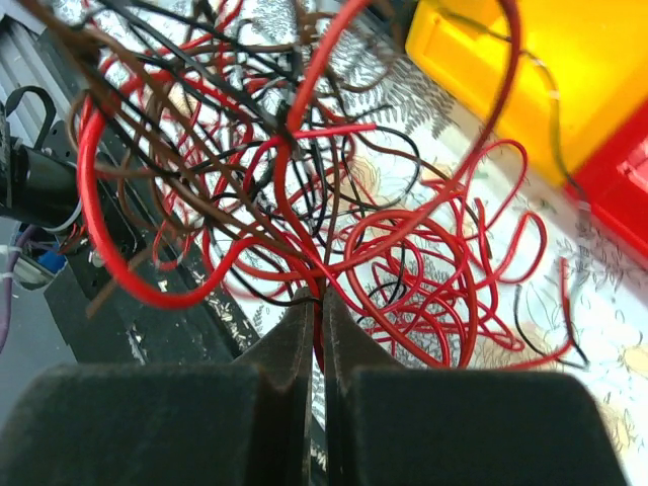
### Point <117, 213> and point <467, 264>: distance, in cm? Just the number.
29.5

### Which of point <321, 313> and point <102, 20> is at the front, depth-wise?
point <321, 313>

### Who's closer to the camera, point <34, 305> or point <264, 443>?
point <264, 443>

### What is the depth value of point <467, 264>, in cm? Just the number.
20.2

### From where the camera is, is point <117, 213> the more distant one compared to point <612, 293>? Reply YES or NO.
YES

